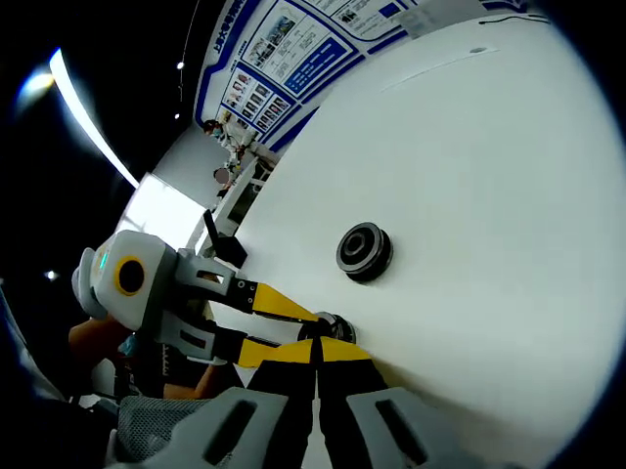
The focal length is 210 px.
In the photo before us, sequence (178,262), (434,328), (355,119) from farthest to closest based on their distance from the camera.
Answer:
(355,119), (178,262), (434,328)

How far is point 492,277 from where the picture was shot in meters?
0.079

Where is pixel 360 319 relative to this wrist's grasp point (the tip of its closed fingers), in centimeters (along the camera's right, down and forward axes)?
(2.6, -0.7, 1.0)

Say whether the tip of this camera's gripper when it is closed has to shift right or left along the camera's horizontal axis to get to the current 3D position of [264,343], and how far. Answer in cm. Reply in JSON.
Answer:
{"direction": "left", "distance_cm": 3.9}

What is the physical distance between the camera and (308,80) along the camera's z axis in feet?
6.322

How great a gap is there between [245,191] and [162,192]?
254.9 cm

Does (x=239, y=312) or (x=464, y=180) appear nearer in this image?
(x=464, y=180)

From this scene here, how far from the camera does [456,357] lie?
0.075 metres

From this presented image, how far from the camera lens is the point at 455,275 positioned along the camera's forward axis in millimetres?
99

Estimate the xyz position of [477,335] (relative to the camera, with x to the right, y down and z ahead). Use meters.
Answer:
(0.080, 0.047, 0.072)

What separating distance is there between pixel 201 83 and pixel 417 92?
366.4 centimetres

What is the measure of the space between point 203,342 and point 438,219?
18.7cm

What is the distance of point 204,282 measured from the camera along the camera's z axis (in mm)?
137

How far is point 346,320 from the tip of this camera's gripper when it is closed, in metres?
0.021

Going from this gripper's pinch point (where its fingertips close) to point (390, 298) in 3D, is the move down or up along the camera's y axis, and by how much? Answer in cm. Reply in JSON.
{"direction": "up", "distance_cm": 2.5}

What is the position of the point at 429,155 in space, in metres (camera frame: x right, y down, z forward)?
(0.105, -0.080, 0.159)

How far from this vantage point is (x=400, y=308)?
11.7 cm

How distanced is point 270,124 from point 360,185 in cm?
333.2

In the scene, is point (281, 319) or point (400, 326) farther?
point (281, 319)

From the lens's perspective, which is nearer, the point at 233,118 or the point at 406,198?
the point at 406,198

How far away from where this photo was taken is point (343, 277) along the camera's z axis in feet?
0.560

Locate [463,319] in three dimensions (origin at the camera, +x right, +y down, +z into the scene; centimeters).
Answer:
(7.7, 4.1, 8.3)

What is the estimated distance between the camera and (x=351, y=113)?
396mm

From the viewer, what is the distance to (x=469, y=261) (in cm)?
9.5

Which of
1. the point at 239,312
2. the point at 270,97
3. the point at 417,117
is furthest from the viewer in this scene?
the point at 270,97

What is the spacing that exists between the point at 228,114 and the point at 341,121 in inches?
138.32

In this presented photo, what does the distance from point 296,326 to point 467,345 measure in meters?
0.145
